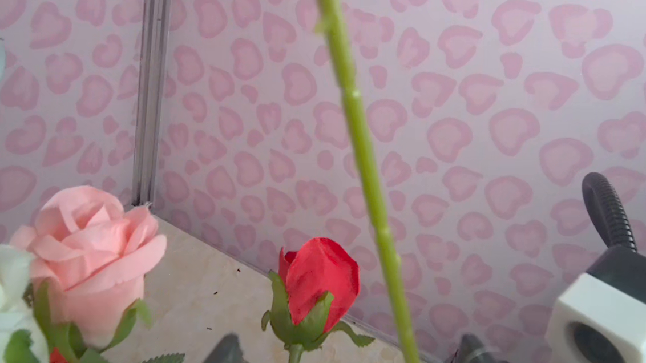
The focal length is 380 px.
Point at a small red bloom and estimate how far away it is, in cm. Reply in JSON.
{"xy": [317, 271], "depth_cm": 24.0}
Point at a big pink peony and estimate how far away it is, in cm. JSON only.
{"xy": [96, 247], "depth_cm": 15.1}
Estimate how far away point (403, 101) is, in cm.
63.9
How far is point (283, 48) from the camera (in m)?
0.678
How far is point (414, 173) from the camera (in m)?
0.670
